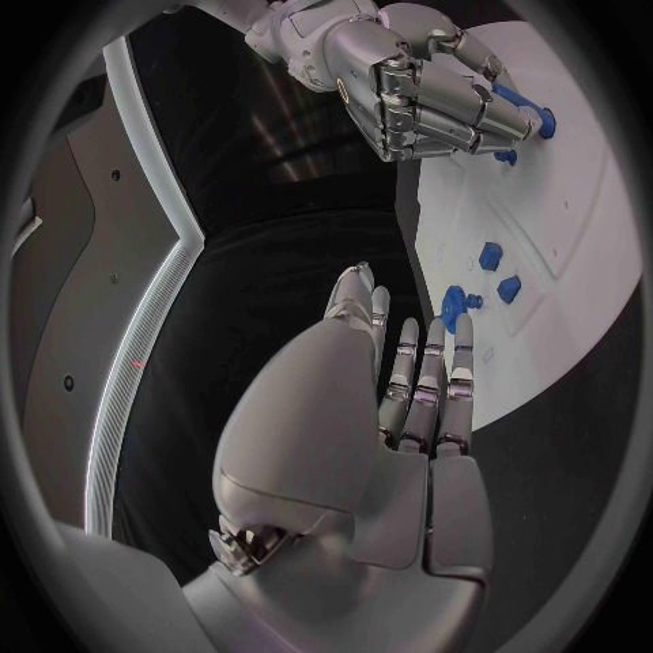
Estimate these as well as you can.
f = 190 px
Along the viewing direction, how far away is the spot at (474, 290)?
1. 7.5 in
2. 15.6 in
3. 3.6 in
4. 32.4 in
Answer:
1
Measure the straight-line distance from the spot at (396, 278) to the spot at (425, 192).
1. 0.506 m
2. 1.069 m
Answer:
1
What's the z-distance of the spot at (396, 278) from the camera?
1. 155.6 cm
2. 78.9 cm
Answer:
2
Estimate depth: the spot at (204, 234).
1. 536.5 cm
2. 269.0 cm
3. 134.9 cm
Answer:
3
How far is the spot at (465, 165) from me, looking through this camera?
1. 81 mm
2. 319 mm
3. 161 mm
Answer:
3
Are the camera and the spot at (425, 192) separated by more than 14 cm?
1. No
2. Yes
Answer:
2
